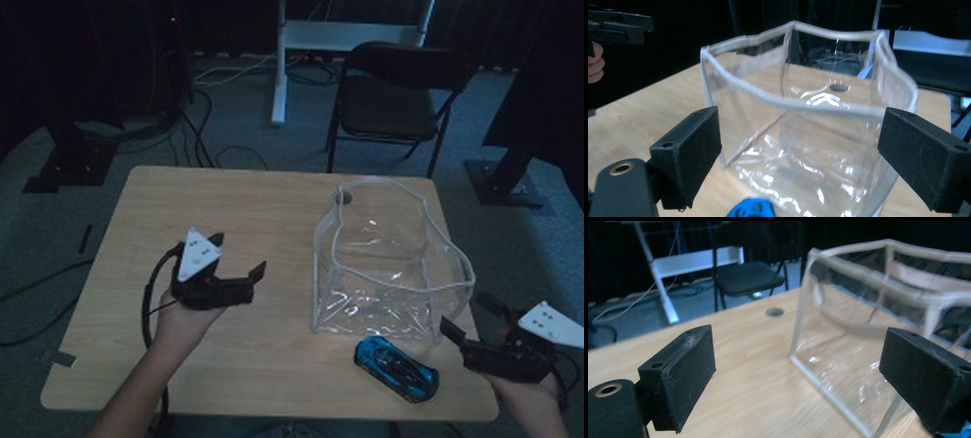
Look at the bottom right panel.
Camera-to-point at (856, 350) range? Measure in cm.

41.6

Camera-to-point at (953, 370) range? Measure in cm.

6.1

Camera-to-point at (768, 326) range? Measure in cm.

48.5

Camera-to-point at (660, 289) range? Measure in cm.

163.9

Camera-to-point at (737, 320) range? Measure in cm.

50.9

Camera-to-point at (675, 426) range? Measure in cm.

6.7

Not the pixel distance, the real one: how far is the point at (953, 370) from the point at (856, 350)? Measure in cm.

37.3

